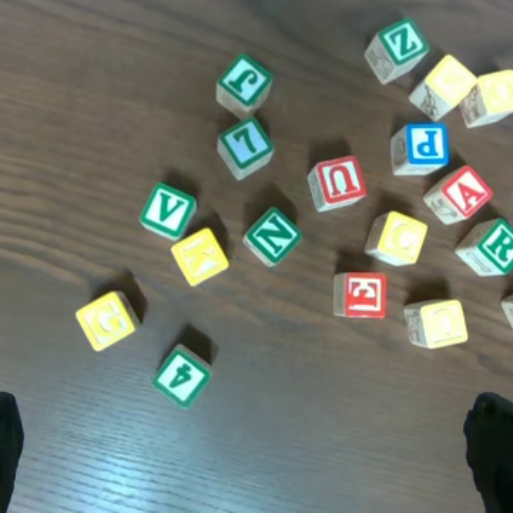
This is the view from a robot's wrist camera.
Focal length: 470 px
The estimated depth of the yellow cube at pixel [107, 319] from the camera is 31cm.
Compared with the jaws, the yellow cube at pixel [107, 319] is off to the left.
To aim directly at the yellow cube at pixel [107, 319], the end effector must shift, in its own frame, down.
